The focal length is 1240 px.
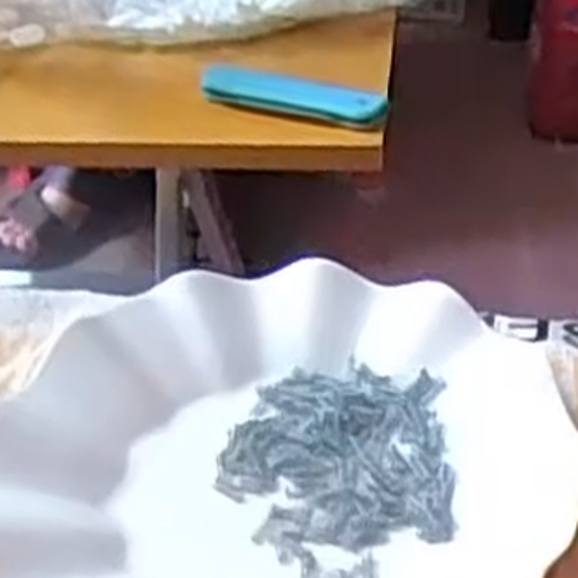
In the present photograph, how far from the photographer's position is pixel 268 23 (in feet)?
2.25

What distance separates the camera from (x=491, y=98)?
1.66 m

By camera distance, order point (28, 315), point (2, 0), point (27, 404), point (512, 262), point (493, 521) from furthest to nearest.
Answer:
point (512, 262)
point (2, 0)
point (28, 315)
point (27, 404)
point (493, 521)

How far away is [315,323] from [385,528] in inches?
3.72

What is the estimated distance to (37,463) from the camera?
1.315 feet

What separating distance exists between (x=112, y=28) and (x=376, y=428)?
0.36 m

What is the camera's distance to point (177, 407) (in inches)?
17.23

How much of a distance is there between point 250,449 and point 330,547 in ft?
0.16

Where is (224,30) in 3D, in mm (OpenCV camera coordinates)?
(-36, -144, 684)

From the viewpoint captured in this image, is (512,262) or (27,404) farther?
(512,262)

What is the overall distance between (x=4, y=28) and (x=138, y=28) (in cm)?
7.4

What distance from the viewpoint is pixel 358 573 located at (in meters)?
0.37

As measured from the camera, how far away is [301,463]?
0.41 metres

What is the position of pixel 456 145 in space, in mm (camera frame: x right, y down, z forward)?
(224, -191, 1642)

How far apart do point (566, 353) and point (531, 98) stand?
4.031ft

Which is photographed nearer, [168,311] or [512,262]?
[168,311]

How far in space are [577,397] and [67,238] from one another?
100.6 cm

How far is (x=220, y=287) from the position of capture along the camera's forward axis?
0.46 metres

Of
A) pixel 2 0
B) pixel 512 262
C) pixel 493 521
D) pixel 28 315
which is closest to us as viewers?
pixel 493 521

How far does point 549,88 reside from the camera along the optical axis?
159.0 centimetres

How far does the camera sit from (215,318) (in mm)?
457

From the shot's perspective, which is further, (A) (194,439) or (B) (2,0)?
(B) (2,0)

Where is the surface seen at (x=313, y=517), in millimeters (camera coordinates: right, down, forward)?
(8, 71, 390)
